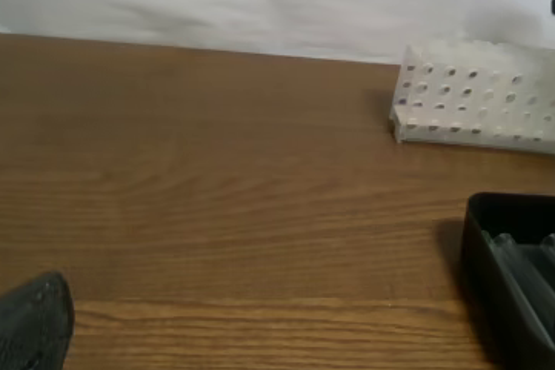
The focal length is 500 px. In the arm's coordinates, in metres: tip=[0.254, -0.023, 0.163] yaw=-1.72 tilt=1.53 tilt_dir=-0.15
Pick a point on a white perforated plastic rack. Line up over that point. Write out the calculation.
White perforated plastic rack: pixel (486, 94)
Going straight down, the gripper lands: below the picture
Gap right in the picture ≈ 0.172 m
Gap up in the picture ≈ 0.371 m
Picture right, in the arm's axes = (cos(yaw), sin(yaw)) = (cos(-1.72), sin(-1.72)) = (-0.149, -0.989)
Picture up, in the arm's axes = (-sin(yaw), cos(yaw)) = (0.989, -0.149)
Move = gap right × picture right + gap up × picture up = 0.172 × (-0.149, -0.989) + 0.371 × (0.989, -0.149) = (0.341, -0.225) m
New position = tip + move = (0.254, -0.023) + (0.341, -0.225) = (0.595, -0.248) m
Distance to move = √(0.341² + (-0.225)²) = 0.409 m
Lined up to begin with (within 0.02 m)? 0.409 ≥ 0.02, so no
